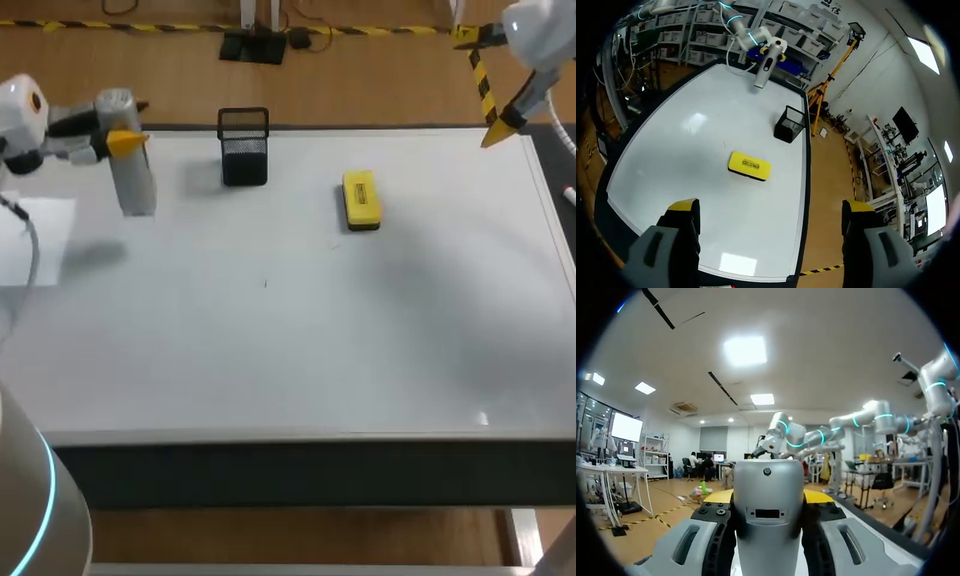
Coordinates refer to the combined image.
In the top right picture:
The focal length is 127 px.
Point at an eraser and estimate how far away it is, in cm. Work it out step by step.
Location: (748, 166)
Edges: (729, 159), (770, 173)
Size in the image = √((770 - 729)² + (173 - 159)²) = 43 px
True size ≈ 11.3 cm
Distance from the camera = focal length × true size / size in the image = 127 × 11.3 / 43 = 33.4 cm
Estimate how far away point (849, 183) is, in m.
1.67
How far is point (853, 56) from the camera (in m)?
1.54
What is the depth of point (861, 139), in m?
2.76
